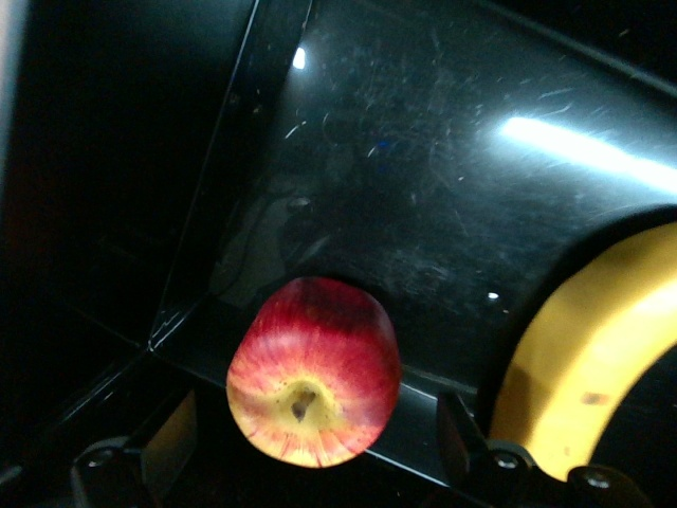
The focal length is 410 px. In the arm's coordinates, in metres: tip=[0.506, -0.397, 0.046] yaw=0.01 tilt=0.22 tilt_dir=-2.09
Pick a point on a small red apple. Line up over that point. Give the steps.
Small red apple: at (315, 369)
Going straight down, the gripper lands at: (316, 413)
Error right in the image ≈ 0.003 m
Error up in the image ≈ 0.029 m
Image right, in the arm's axes = (cos(yaw), sin(yaw)) = (cos(0.01), sin(0.01)) = (1.000, 0.010)
Image up, in the arm's axes = (-sin(yaw), cos(yaw)) = (-0.010, 1.000)
Move = error right × image right + error up × image up = 0.003 × (1.000, 0.010) + 0.029 × (-0.010, 1.000) = (0.003, 0.029) m
Goal = tip + move = (0.506, -0.397) + (0.003, 0.029) = (0.509, -0.368) m
Distance to move = √(0.003² + 0.029²) = 0.029 m
Lined up already (within 0.02 m)? 0.029 ≥ 0.02, so no
